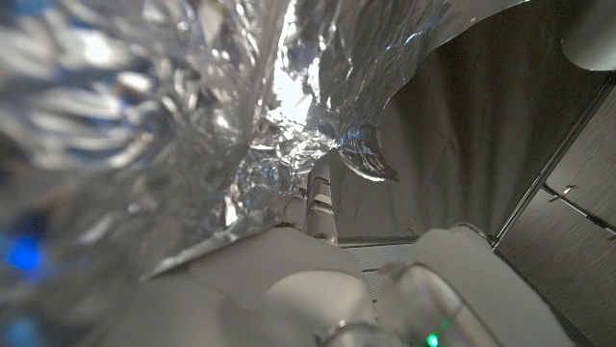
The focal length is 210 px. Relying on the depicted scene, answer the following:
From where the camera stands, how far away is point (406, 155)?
607 millimetres

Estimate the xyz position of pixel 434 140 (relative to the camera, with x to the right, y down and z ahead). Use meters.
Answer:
(0.342, -0.105, 0.595)

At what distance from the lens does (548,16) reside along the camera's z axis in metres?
0.495

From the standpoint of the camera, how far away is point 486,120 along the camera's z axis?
23.20 inches

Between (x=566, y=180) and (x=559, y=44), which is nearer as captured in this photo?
(x=559, y=44)

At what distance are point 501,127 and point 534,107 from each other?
0.311 ft

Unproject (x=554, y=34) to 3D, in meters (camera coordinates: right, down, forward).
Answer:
(0.587, -0.327, 0.517)

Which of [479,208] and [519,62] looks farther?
[479,208]

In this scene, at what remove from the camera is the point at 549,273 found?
1454 millimetres

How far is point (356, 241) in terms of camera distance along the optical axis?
0.762 m

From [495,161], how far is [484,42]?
0.340 metres

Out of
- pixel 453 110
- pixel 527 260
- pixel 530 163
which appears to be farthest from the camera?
pixel 527 260

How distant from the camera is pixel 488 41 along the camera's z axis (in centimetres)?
49.2

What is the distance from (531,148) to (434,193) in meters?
0.311

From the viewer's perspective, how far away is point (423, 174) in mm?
649

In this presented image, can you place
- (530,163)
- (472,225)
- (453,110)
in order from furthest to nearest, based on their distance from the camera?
(472,225)
(530,163)
(453,110)

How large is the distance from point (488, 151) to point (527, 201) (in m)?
0.317

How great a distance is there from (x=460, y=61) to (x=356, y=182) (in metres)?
0.365

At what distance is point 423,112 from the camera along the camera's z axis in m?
0.548

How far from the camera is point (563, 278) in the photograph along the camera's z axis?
1.387 metres

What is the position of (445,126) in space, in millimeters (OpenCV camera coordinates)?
(361, -136, 578)

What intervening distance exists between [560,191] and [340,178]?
1.734m
